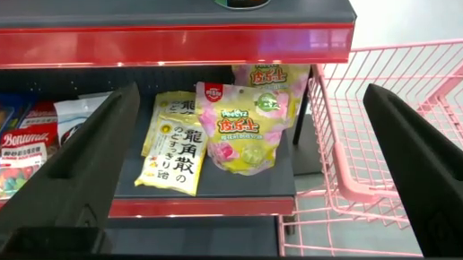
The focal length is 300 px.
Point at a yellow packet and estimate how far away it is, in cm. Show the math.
Location: (173, 160)
Endpoints: (165, 188), (180, 120)
Apparent span = √((180 - 165)² + (188 - 120)²) = 70 px
Real span ≈ 16.1 cm
Distance = focal length · real span / apparent span = 300 · 16.1 / 70 = 69.0 cm
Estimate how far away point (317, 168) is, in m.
1.171
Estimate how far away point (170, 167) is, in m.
0.636
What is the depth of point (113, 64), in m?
0.310
